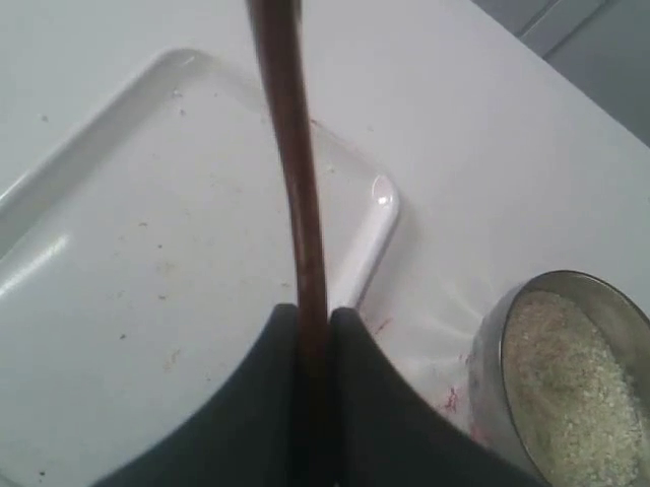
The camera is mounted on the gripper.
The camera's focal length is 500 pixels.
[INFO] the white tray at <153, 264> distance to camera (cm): 29.7
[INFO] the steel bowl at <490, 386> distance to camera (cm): 28.8
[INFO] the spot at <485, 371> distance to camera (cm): 29.1
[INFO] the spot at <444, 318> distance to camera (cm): 34.8
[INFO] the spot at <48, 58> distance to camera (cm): 33.7
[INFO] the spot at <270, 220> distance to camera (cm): 33.4
